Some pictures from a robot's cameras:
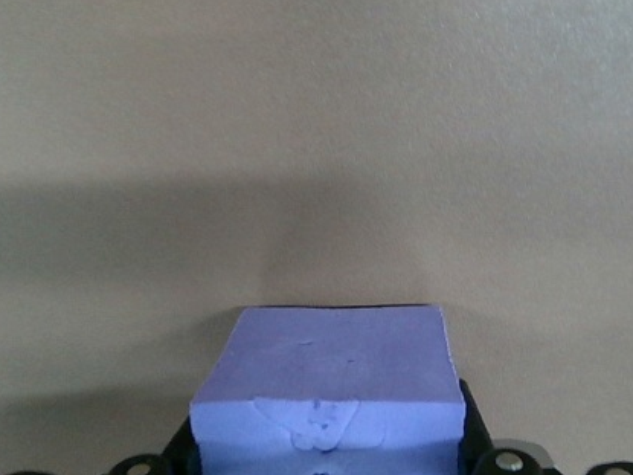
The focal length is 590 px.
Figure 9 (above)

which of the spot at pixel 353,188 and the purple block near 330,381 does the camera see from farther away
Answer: the spot at pixel 353,188
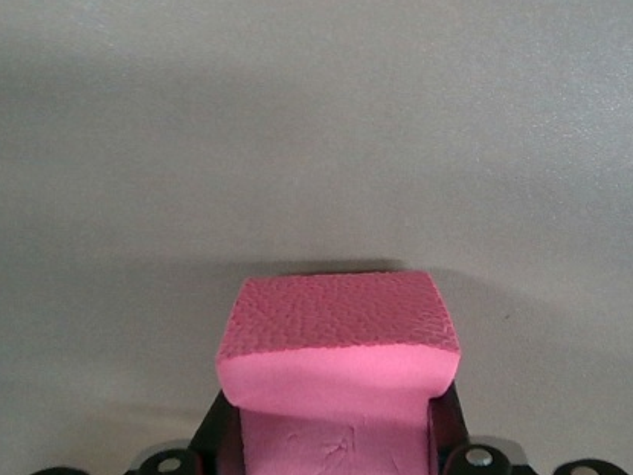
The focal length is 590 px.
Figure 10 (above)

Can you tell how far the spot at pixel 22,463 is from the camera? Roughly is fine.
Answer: 24 cm
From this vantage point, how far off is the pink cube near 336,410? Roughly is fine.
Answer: 15 cm
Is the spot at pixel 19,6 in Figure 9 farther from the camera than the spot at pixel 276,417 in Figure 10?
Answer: yes
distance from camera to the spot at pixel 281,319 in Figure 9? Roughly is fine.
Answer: 17 cm
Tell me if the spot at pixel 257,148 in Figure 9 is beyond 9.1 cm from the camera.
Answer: yes
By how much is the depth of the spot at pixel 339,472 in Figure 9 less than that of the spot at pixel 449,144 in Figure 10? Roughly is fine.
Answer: 8 cm
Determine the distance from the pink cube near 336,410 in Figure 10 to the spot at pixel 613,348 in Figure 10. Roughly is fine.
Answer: 13 cm
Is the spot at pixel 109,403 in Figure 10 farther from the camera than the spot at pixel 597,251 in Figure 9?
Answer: yes
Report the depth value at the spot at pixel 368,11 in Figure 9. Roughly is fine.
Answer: 17 cm
